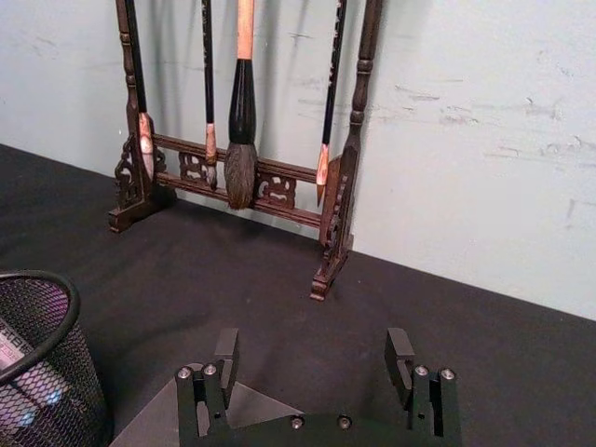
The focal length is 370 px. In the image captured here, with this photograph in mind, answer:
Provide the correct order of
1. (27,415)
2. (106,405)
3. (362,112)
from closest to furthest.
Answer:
1. (27,415)
2. (106,405)
3. (362,112)

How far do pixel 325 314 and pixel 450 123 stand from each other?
202 millimetres

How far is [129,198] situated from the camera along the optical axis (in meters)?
0.429

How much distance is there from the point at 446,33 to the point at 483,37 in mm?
28

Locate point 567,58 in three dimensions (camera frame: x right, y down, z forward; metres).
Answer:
(0.202, -0.123, 0.270)

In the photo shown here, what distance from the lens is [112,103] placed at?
0.506 m

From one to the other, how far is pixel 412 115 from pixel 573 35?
4.88 inches

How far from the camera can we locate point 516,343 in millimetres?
308

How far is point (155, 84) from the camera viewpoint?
454 mm

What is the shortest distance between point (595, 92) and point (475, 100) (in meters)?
0.081

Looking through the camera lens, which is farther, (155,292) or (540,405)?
(155,292)

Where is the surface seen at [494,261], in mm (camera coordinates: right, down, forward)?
(194, 37, 355)

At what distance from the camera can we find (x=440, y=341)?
305mm

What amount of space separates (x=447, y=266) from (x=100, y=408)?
325mm

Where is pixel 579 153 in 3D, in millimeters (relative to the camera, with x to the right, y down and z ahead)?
(227, -56, 290)

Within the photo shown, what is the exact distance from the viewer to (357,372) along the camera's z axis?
0.274 metres

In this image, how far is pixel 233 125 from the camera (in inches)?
12.89

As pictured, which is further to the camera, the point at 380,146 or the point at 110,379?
the point at 380,146

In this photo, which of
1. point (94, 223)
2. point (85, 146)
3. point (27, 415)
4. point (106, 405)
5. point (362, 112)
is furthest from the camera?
point (85, 146)

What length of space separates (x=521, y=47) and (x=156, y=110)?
40.1 cm

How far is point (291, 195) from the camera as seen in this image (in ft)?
1.199

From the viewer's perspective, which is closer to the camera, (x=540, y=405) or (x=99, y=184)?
(x=540, y=405)

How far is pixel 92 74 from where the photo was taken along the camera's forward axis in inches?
19.67
